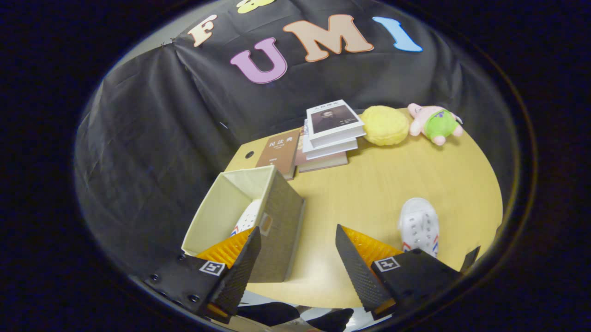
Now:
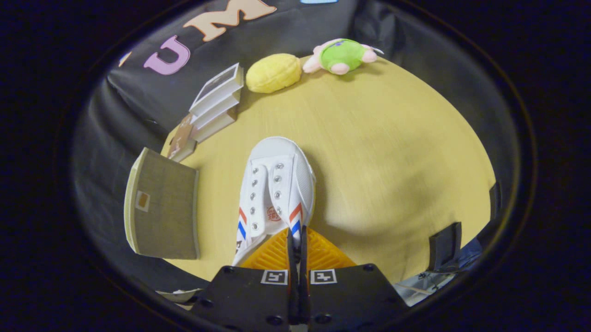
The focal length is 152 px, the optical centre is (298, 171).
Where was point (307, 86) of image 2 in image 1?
[410, 148]
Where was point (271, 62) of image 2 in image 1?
[392, 119]
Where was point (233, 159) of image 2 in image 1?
[352, 200]
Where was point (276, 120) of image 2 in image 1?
[392, 174]
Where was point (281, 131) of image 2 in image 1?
[398, 186]
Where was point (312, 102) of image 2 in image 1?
[418, 166]
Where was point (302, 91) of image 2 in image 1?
[408, 152]
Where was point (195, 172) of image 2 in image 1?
[303, 201]
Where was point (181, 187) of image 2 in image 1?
[293, 214]
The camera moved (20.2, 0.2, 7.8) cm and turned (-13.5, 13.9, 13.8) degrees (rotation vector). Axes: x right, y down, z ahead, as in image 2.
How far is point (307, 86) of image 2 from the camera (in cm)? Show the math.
Same point in image 1: (410, 148)
Lens distortion: too large to triangulate
Depth by eye ~ 33.6 cm
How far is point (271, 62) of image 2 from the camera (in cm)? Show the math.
Same point in image 1: (392, 119)
Lens distortion: too large to triangulate
Depth by eye ~ 29.2 cm
